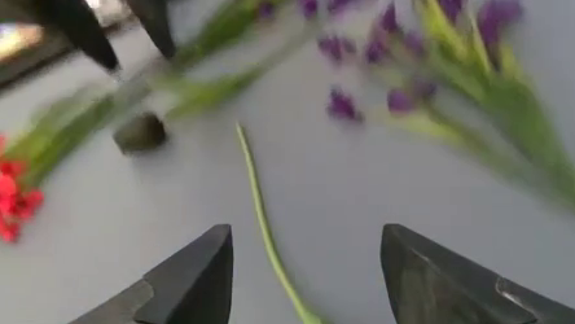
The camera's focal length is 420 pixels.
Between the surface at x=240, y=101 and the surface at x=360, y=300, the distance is 21.1 cm.
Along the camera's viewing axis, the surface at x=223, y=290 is 9.1 cm out.
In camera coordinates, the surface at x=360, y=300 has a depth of 24.2 cm.
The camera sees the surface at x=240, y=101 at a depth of 38.1 cm.
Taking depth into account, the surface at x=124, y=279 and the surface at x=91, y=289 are 2.9 cm apart.
